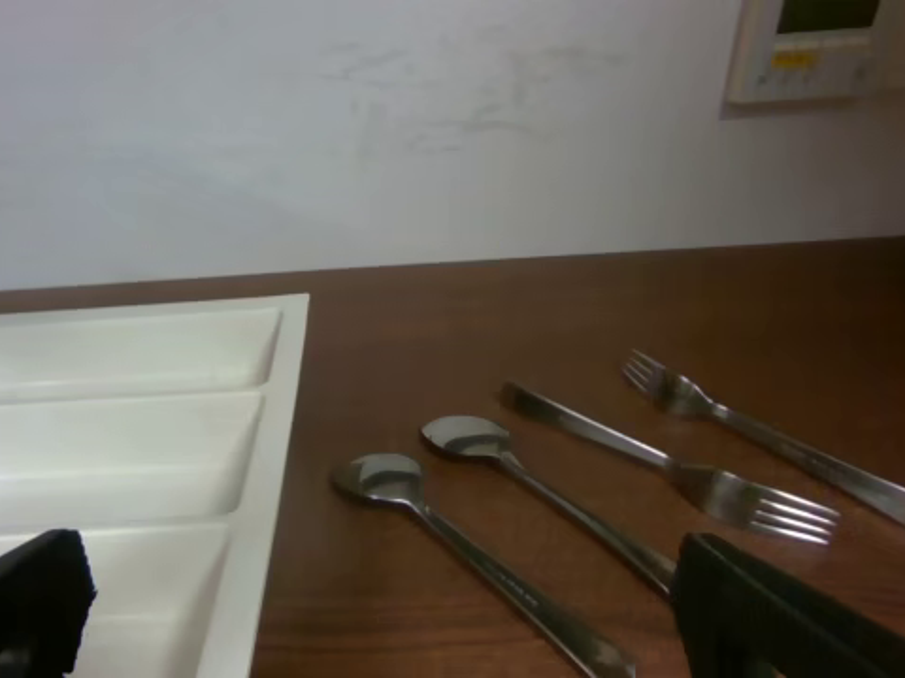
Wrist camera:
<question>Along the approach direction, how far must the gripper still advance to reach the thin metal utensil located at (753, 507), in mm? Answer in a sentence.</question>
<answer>Only counting the approach direction, the thin metal utensil located at (753, 507) is forward of the fingertip plane by 180 millimeters.</answer>
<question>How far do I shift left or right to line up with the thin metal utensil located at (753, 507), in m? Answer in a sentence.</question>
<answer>To line the gripper up with the thin metal utensil located at (753, 507), it needs to move 0.196 meters right.</answer>
